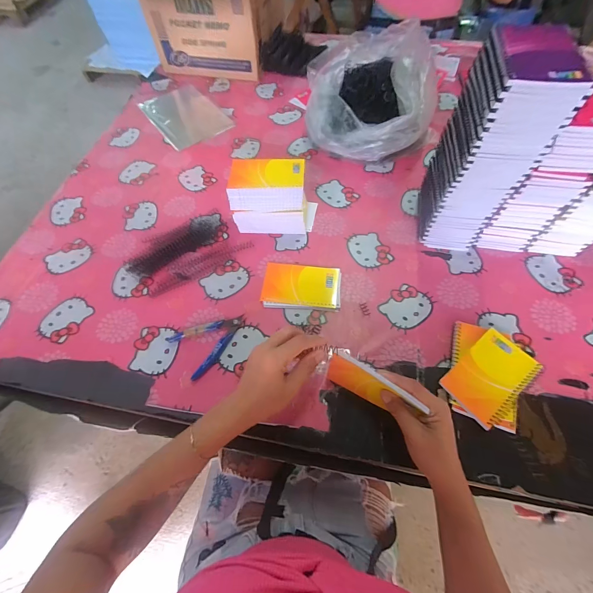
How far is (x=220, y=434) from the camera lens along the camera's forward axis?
1.133ft

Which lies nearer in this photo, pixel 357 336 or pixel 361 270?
pixel 357 336

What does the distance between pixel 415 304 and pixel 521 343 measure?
165 millimetres

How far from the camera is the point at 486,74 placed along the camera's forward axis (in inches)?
14.10

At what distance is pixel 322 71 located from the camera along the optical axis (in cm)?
64.9

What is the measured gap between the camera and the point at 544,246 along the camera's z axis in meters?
0.529

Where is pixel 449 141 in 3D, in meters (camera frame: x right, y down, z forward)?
(0.243, -0.247, 0.472)

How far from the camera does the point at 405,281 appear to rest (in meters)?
0.523

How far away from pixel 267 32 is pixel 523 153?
2.774 feet

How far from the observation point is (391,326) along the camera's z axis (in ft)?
1.590

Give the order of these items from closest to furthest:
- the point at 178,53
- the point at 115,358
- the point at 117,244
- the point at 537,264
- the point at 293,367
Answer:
the point at 293,367, the point at 115,358, the point at 537,264, the point at 117,244, the point at 178,53

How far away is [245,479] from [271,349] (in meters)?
0.312

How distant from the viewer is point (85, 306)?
52.2 centimetres

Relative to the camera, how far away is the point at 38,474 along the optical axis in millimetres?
1186

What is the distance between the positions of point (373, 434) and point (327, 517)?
205 mm

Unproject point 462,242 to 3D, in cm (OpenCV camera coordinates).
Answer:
(30.2, -9.9, 53.8)

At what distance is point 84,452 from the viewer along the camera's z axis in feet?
3.970

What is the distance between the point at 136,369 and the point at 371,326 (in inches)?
14.91

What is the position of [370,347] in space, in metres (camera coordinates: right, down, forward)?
(0.117, 0.080, 0.467)

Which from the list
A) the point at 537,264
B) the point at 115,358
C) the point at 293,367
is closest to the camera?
the point at 293,367

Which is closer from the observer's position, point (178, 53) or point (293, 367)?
point (293, 367)

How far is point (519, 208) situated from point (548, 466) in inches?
14.62

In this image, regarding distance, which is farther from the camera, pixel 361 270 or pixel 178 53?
pixel 178 53
